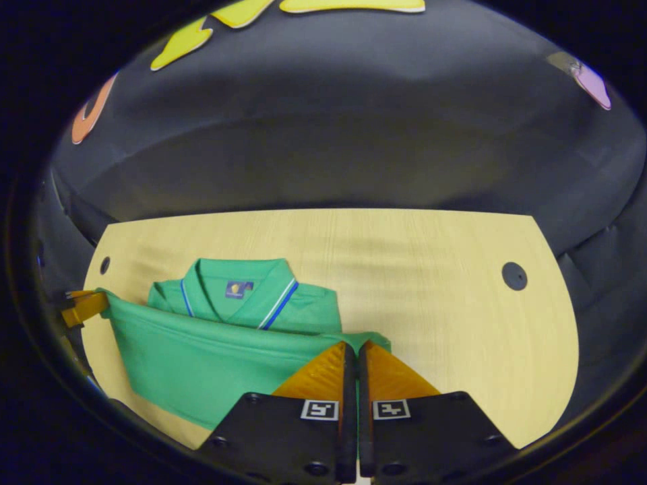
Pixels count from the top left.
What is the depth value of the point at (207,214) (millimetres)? 380 millimetres
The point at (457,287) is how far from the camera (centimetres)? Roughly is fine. 24 centimetres
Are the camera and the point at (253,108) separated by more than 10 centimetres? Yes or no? Yes
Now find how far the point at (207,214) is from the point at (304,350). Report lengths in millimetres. 341 millimetres
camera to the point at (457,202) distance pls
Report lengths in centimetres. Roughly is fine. 31 centimetres
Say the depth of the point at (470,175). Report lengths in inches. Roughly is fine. 10 inches
